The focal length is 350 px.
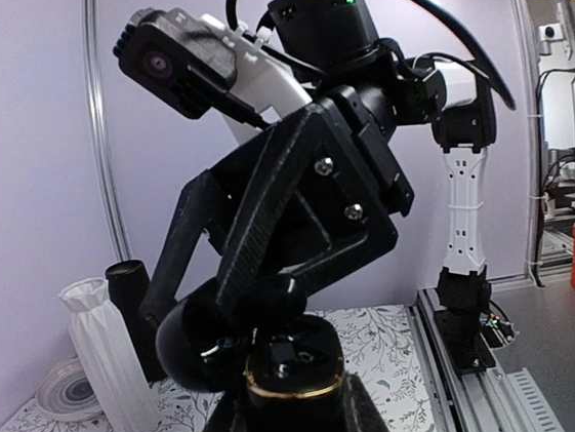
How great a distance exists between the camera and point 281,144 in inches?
4.65

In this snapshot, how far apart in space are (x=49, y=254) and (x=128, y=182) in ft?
0.922

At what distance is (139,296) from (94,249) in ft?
1.077

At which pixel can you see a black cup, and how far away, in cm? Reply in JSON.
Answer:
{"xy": [131, 287], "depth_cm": 52.8}

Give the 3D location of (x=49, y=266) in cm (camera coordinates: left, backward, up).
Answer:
(50.2, -61.7, -10.7)

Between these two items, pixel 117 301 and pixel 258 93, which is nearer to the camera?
pixel 258 93

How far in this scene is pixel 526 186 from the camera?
0.658 meters

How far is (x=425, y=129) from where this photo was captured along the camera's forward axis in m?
0.674

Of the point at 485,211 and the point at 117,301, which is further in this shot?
the point at 485,211

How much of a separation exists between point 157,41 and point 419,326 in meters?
0.655

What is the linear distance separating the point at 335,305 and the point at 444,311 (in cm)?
25.5

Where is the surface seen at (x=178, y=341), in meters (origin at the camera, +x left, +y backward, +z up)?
(0.028, -0.084, -0.032)

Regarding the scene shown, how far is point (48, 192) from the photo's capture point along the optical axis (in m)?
0.635

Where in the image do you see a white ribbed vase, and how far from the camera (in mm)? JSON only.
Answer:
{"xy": [108, 355], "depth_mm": 386}

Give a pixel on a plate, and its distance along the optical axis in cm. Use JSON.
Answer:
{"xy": [64, 391], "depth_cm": 50.1}

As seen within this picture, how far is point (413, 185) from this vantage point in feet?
2.320

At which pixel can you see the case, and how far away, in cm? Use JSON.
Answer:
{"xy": [297, 377], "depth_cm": 6.9}

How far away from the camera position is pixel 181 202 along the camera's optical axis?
167mm

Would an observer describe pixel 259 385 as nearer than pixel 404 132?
Yes

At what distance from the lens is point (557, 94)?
1.889ft

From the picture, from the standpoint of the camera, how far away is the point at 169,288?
13.9 cm
